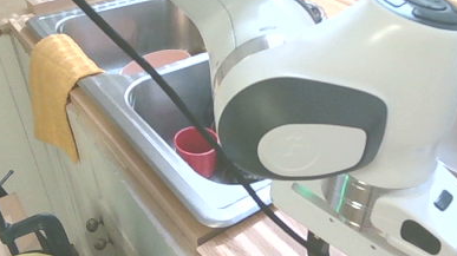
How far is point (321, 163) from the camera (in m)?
0.306
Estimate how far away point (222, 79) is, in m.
0.320
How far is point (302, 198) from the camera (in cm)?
45.2
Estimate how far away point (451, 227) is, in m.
0.344
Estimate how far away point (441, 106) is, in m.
0.304
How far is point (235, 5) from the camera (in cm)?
36.9
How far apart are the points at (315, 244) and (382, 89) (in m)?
0.236
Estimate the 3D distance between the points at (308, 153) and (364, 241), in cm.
15.7
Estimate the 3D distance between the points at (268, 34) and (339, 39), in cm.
5.2
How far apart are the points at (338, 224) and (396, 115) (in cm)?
15.9
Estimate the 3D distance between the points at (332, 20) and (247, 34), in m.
0.062
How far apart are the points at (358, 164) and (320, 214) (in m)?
0.143
